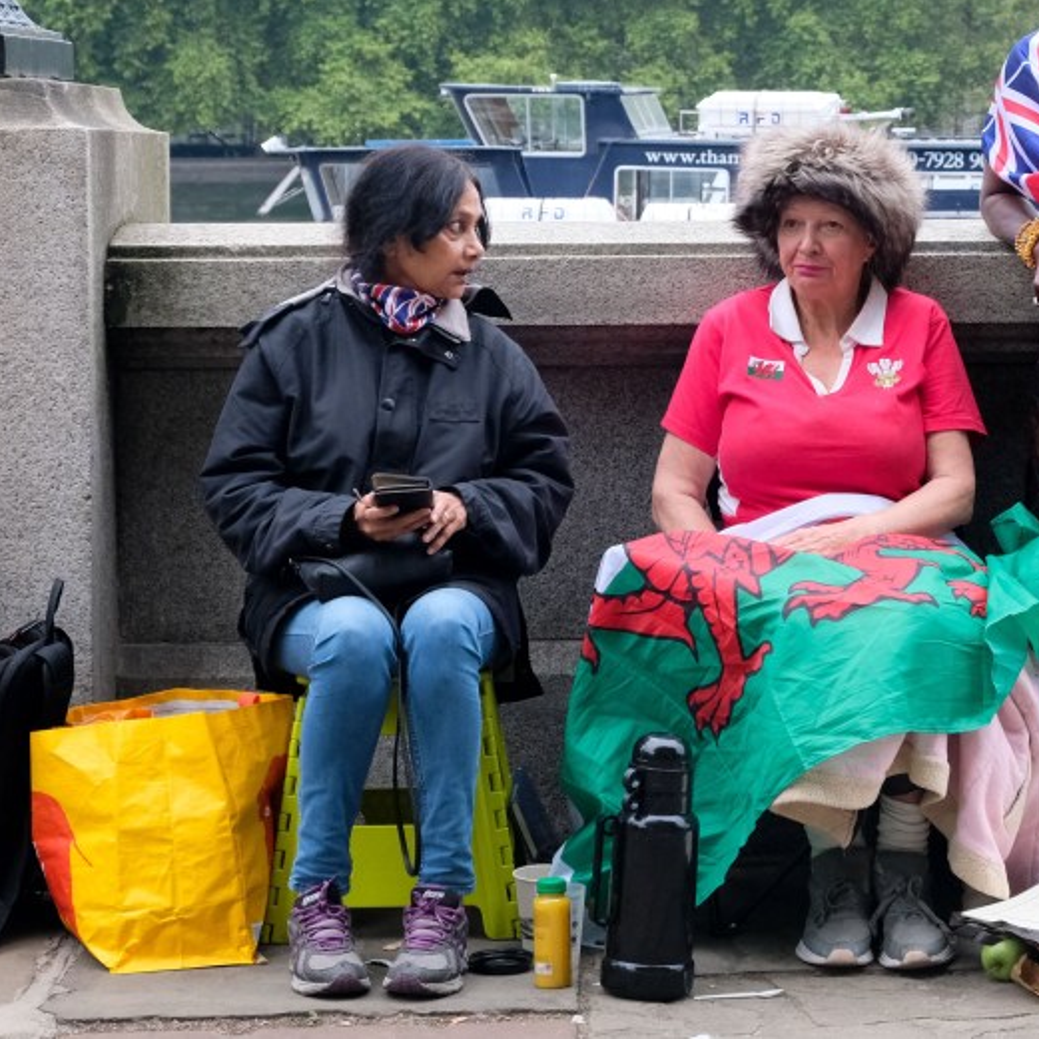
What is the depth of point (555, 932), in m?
3.855
